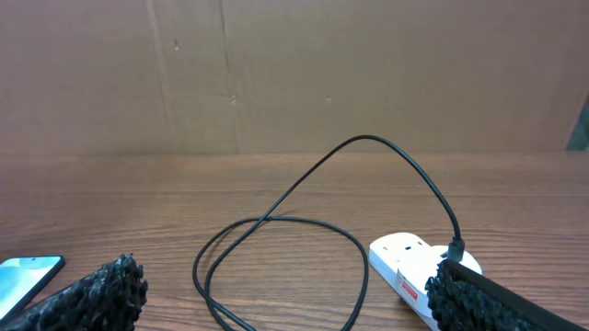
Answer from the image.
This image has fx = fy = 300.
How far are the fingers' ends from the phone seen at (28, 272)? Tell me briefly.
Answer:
Close to 0.403 m.
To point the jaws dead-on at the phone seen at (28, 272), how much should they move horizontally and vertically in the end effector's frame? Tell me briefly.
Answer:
Shift 0.306 m to the left and 0.185 m down.
